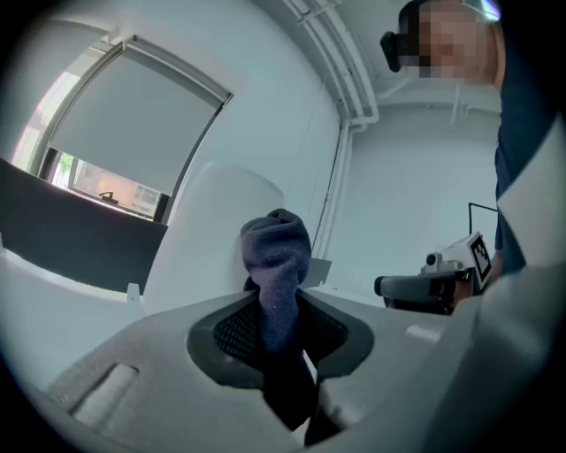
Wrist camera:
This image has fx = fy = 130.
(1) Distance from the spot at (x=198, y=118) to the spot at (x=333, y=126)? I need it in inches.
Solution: Approximately 51.3in.
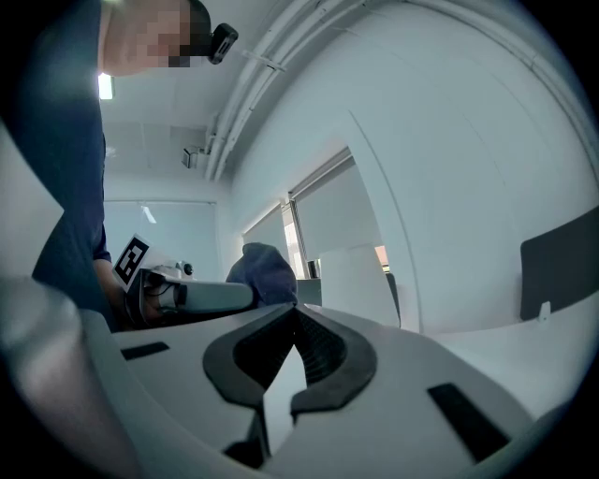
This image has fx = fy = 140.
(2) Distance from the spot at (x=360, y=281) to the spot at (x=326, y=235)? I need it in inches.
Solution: Approximately 31.4in.
